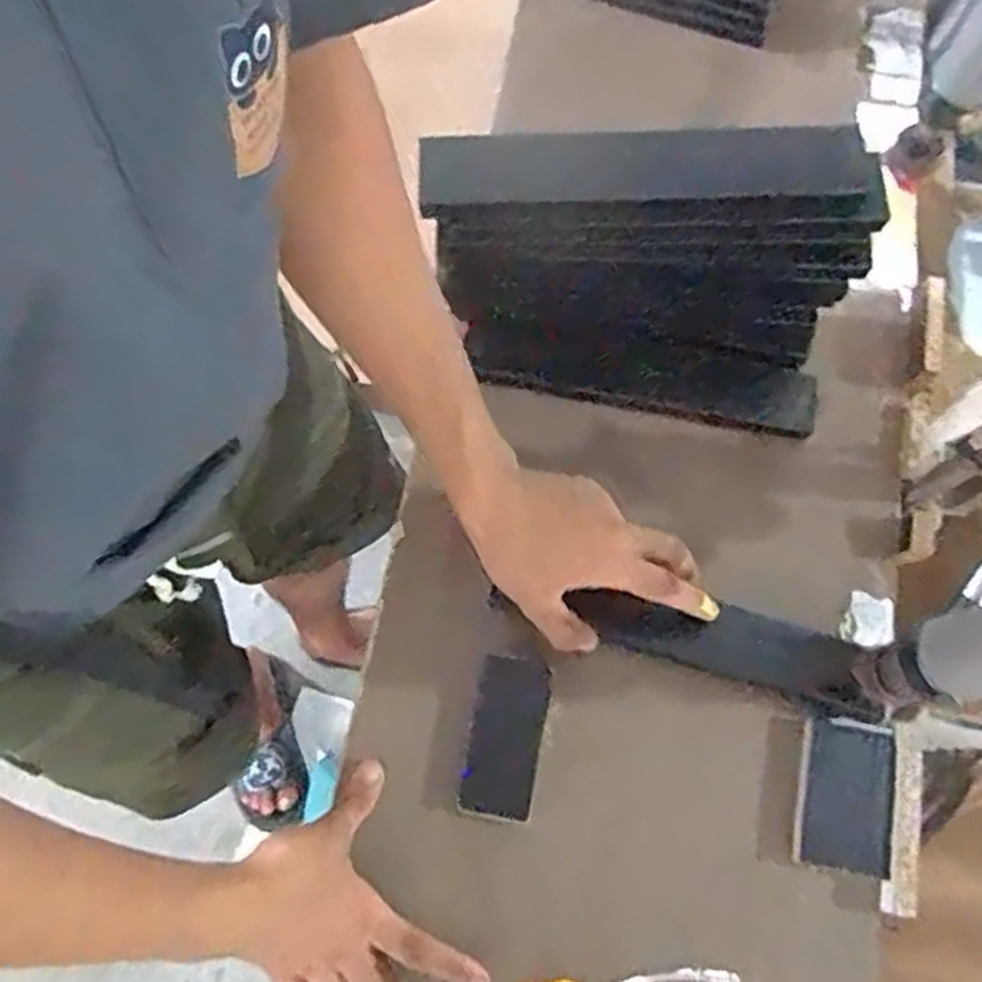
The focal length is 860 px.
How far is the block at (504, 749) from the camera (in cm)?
60.4
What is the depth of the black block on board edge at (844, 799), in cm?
58.3
